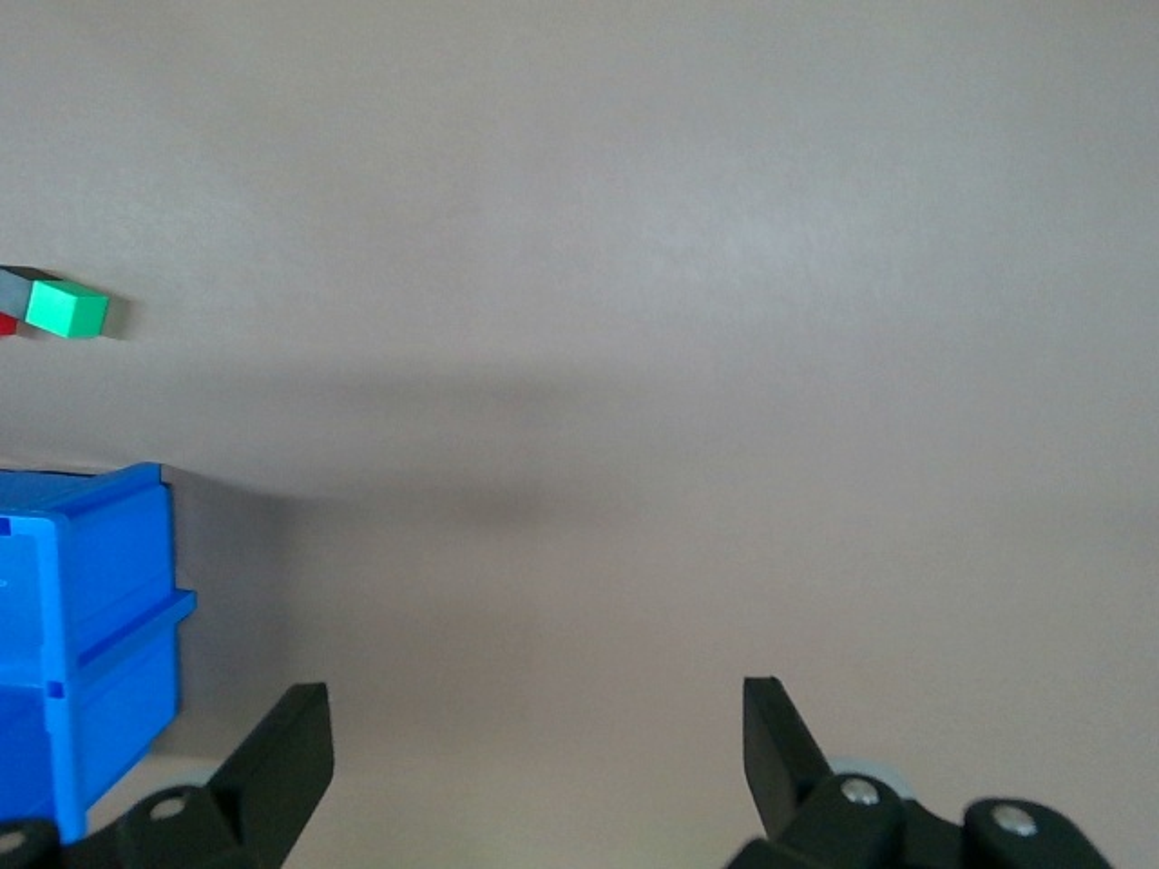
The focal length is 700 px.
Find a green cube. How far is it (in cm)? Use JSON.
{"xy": [66, 308], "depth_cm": 53.8}
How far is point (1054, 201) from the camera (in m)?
0.512
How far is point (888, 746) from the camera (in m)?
0.606
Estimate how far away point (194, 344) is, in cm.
58.0
